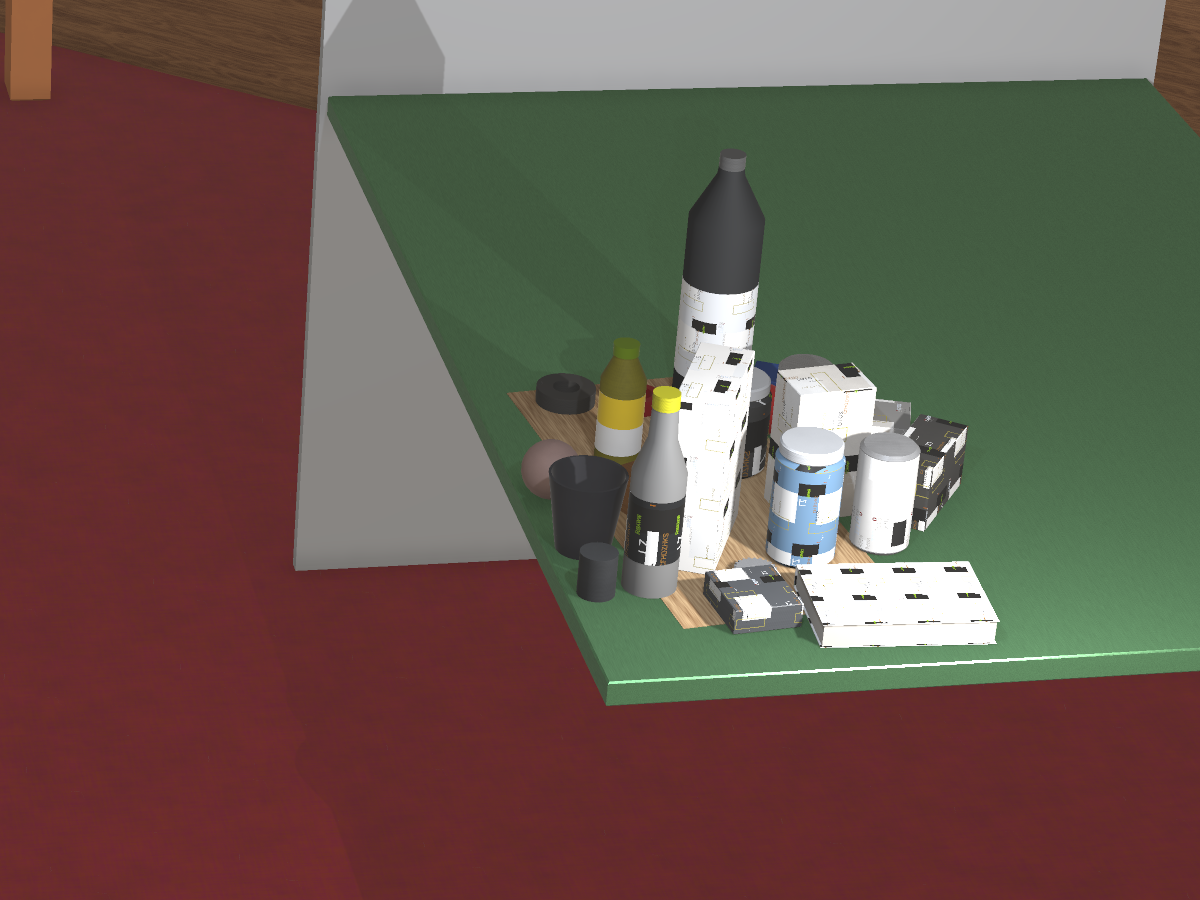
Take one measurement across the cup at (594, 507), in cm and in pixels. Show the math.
Actual size ~ 7.3 cm
Endpoints: (552, 507), (620, 507)
Size in the image = 620 - 552 = 68 px
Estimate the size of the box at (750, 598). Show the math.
Actual size ~ 8.9 cm
Endpoints: (711, 603), (795, 594)
Size in the image = sqrt((795 - 711)**2 + (603 - 594)**2) = 84 px
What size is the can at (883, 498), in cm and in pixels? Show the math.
Actual size ~ 13.4 cm
Endpoints: (876, 554), (892, 433)
Size in the image = sqrt((892 - 876)**2 + (554 - 433)**2) = 122 px
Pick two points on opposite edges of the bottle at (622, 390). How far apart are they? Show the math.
Actual size ~ 14.4 cm
Endpoints: (616, 461), (627, 337)
Size in the image = sqrt((627 - 616)**2 + (461 - 337)**2) = 124 px
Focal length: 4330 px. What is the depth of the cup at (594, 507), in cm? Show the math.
Depth = focal length * actual size / size in the image = 4330 * 7.3 / 68 = 464.8 cm
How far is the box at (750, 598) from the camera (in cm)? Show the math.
Depth = focal length * actual size / size in the image = 4330 * 8.9 / 84 = 458.8 cm
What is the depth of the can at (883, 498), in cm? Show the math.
Depth = focal length * actual size / size in the image = 4330 * 13.4 / 122 = 475.6 cm
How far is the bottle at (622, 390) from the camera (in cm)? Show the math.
Depth = focal length * actual size / size in the image = 4330 * 14.4 / 124 = 502.8 cm
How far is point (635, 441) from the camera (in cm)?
486.6
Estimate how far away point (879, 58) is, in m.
5.942
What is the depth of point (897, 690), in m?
5.929
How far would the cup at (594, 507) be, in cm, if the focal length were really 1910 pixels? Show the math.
Depth = focal length * actual size / size in the image = 1910 * 7.3 / 68 = 205.0 cm
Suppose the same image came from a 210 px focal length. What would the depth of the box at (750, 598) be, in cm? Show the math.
Depth = focal length * actual size / size in the image = 210 * 8.9 / 84 = 22.2 cm
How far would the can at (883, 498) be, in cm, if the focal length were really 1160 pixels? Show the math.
Depth = focal length * actual size / size in the image = 1160 * 13.4 / 122 = 127.4 cm
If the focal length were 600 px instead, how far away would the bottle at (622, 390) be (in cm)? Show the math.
Depth = focal length * actual size / size in the image = 600 * 14.4 / 124 = 69.7 cm
